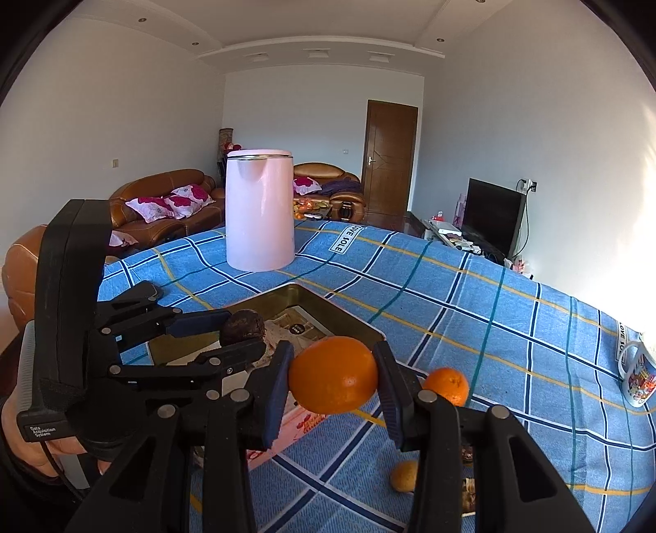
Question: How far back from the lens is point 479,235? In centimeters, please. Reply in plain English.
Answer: Along the camera's viewing axis, point 479,235 is 168.3 centimeters out.

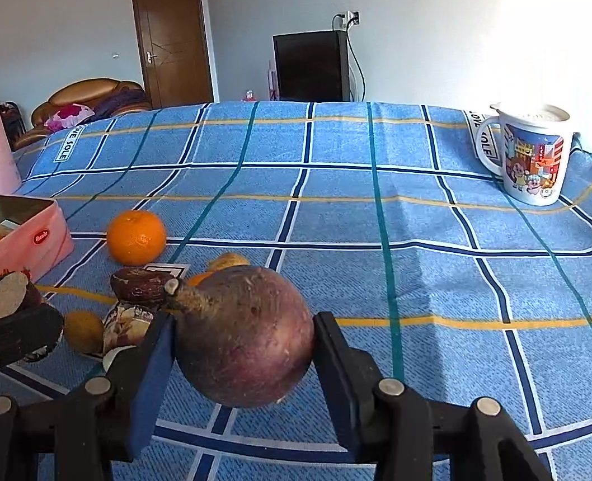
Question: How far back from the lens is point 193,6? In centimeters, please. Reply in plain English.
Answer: Along the camera's viewing axis, point 193,6 is 350.9 centimeters out.

